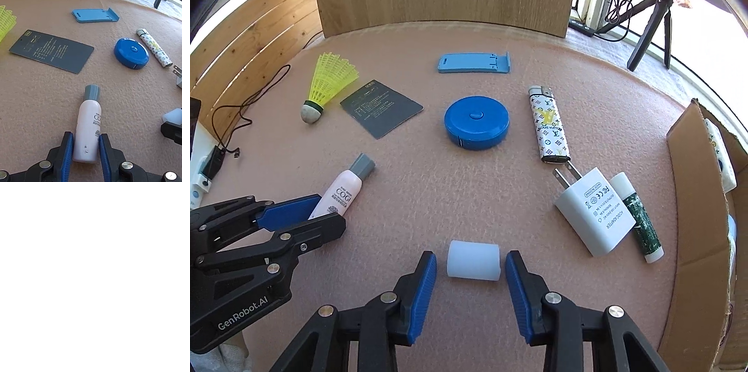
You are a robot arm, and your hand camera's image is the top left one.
**Question:** Hey, how wide's the pink lotion bottle at (89,126), in mm?
**Answer:** 20

